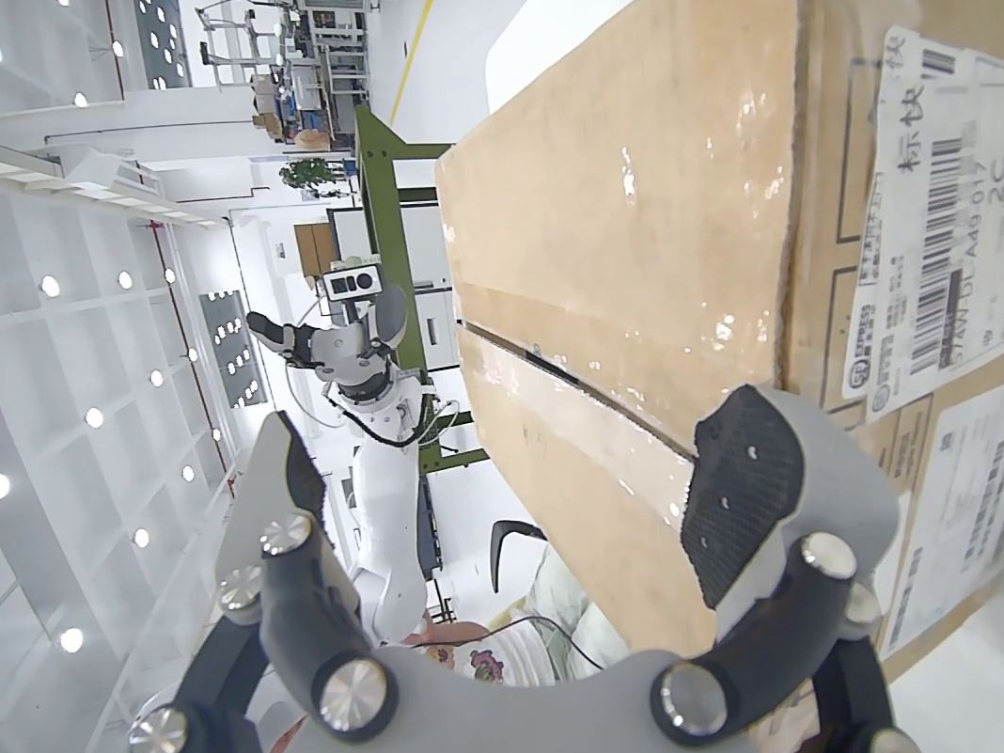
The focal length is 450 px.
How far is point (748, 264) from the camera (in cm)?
9.2
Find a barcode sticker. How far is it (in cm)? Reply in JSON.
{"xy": [985, 152], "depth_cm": 9.3}
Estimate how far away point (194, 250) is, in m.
6.23
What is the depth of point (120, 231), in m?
5.49
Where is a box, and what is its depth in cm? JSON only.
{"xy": [764, 194], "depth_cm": 8.4}
